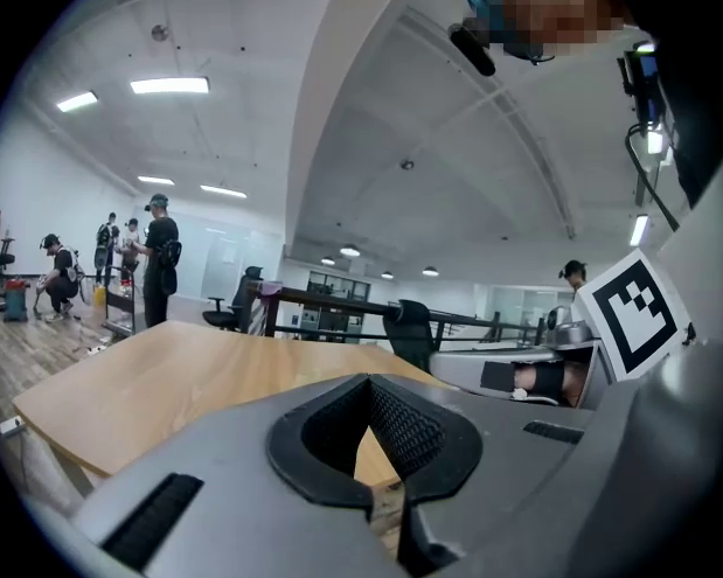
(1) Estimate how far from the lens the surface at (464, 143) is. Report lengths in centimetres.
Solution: 187.4cm
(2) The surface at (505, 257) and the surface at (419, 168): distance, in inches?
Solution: 153.3in
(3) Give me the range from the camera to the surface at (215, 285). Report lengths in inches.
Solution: 156.9in
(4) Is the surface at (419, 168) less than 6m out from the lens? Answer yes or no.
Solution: yes
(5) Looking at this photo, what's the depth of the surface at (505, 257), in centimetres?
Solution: 437.4cm
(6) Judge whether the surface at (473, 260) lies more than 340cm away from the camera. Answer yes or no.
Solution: yes
